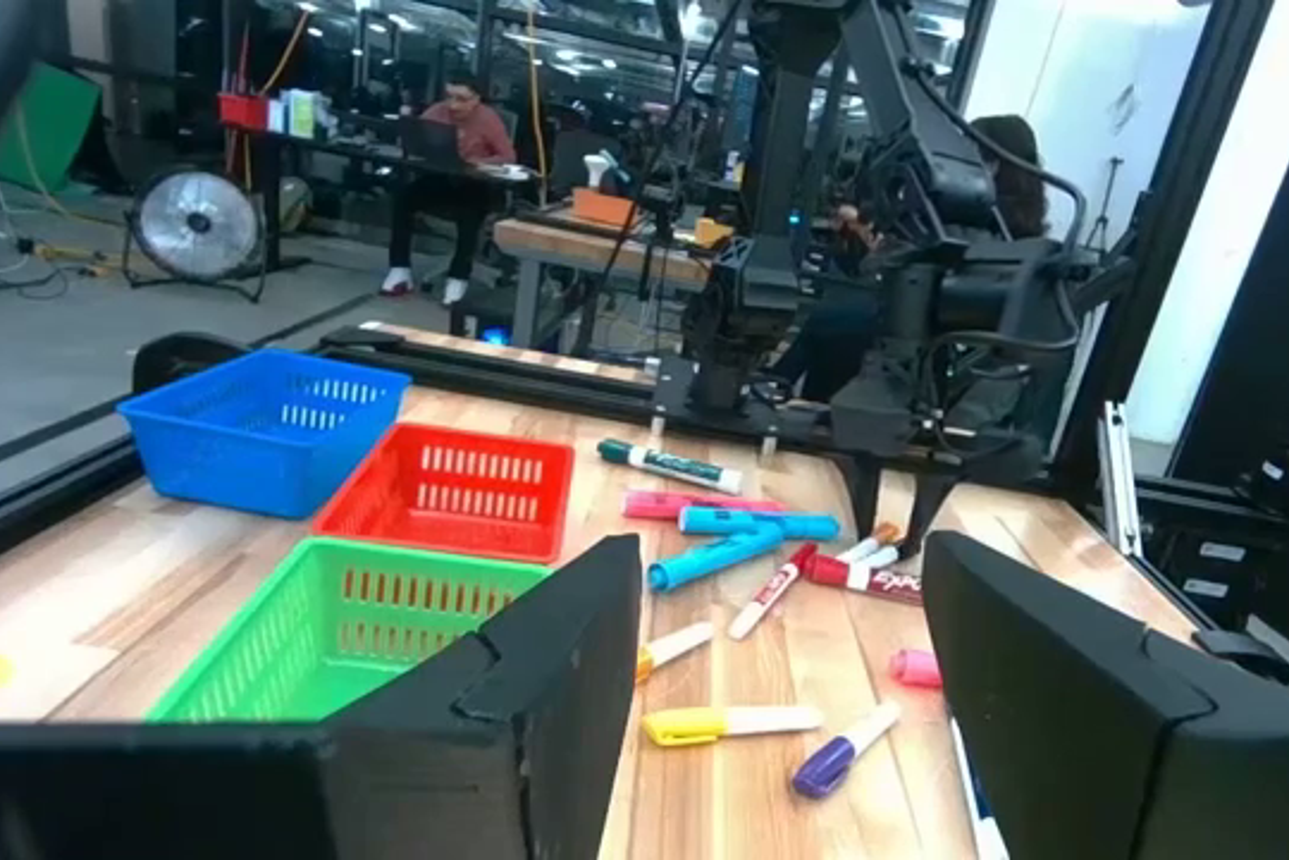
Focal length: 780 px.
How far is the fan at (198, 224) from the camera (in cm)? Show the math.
Physical size ≈ 50.2 cm
Endpoints: (191, 283), (206, 172)
Apparent size = √((206 − 191)² + (283 − 172)²) = 112 px
Depth = focal length × physical size / apparent size = 780 × 50.2 / 112 = 349.6 cm
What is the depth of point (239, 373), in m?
0.54
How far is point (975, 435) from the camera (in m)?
0.52
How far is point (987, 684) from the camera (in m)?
0.09
